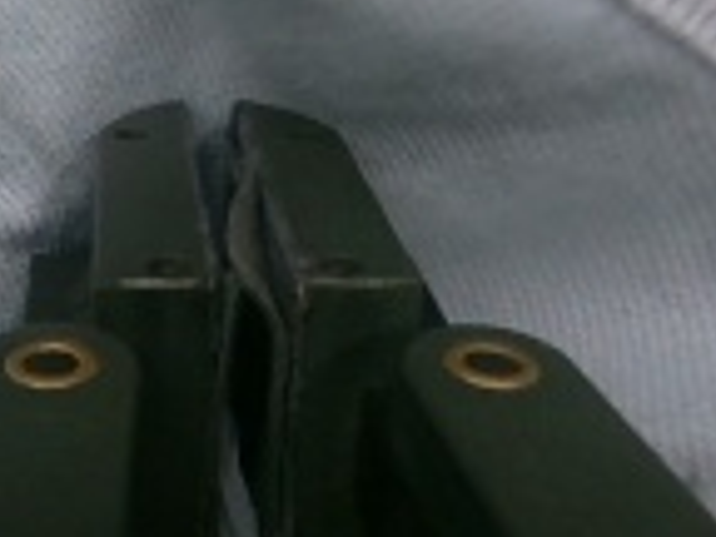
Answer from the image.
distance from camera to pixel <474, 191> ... 4.6 inches
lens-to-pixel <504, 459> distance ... 2.7 inches
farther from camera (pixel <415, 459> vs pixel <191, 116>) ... pixel <191, 116>
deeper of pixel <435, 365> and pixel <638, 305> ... pixel <638, 305>
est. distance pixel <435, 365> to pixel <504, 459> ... 0.4 inches
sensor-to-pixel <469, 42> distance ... 4.2 inches
